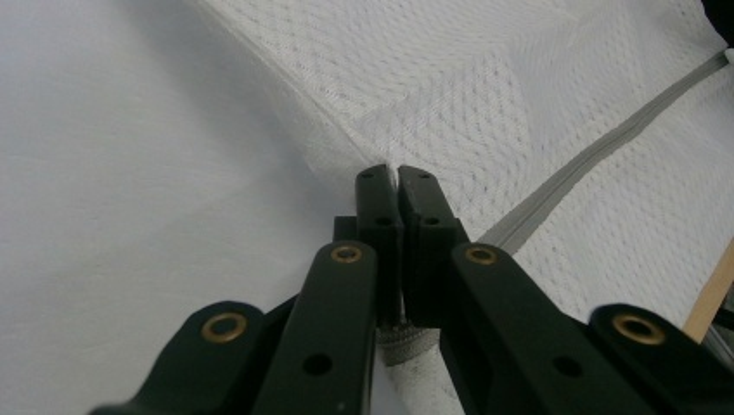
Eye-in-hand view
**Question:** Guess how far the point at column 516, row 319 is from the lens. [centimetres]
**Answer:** 6.1 cm

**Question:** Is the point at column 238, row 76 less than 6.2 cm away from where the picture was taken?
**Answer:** Nope

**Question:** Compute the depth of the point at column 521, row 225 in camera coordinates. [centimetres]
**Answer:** 16.5 cm

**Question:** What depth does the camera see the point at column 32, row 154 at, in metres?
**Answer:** 0.103 m

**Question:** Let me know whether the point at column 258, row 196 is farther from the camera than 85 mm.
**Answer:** Yep

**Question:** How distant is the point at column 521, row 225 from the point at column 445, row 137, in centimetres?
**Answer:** 5.1 cm

